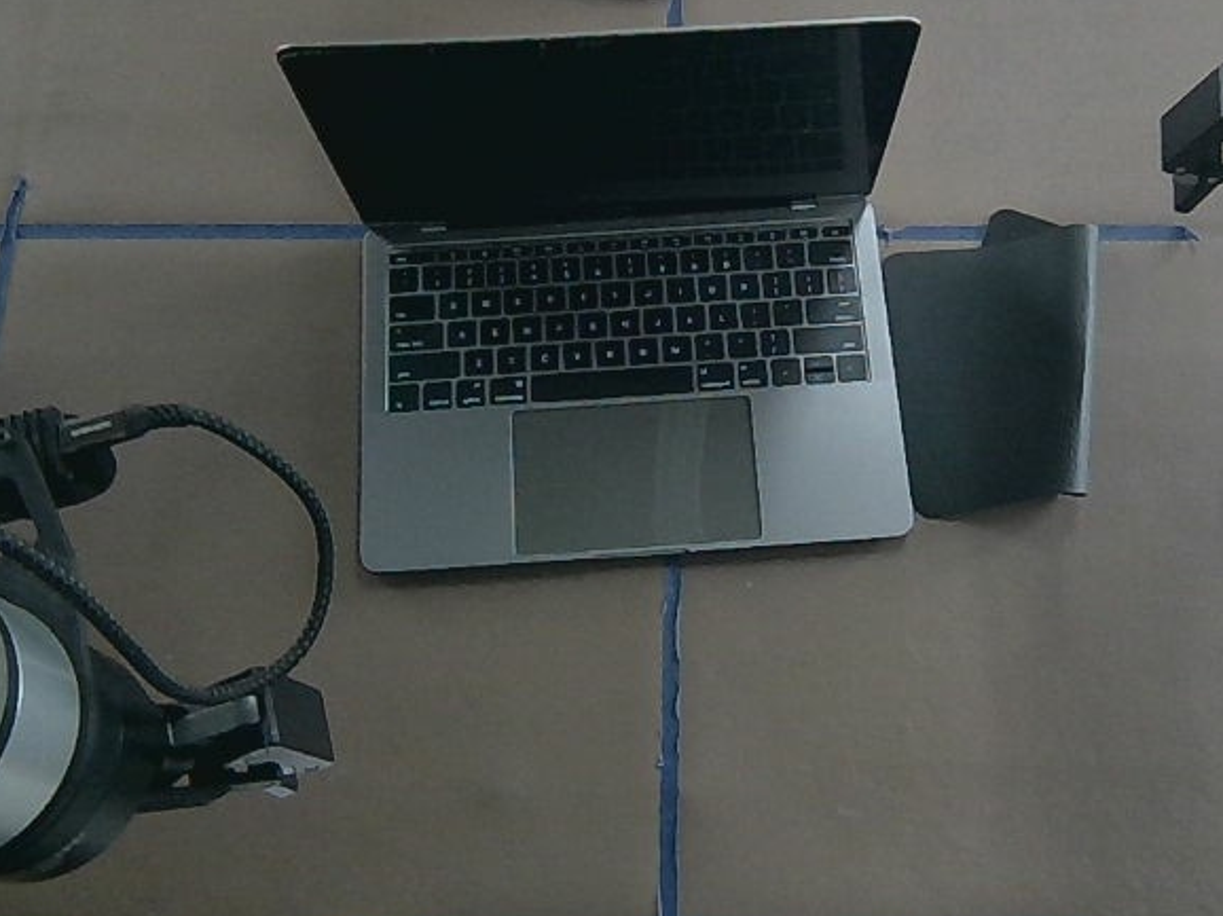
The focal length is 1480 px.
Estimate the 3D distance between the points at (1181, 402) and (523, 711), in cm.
41.5
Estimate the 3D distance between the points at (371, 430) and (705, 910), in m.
0.324
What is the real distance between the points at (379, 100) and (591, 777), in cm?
42.4
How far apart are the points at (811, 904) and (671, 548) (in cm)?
20.1
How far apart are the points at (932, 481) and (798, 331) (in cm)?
11.6
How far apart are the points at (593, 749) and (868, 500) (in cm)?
20.4
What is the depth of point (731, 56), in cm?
91.6
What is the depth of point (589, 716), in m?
0.794
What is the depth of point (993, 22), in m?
0.951
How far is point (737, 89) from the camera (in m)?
0.903
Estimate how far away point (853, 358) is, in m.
0.858
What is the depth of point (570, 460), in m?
0.832
